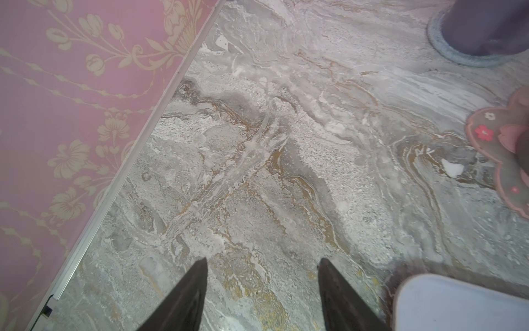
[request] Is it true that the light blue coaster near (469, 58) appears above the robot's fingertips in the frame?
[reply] Yes.
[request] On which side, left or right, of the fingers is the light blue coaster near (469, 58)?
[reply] Pretty sure it's right.
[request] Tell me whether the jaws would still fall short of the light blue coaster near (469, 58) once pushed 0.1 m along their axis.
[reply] Yes.
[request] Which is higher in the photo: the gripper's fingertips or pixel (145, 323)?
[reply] In the photo, the gripper's fingertips appear higher than pixel (145, 323).
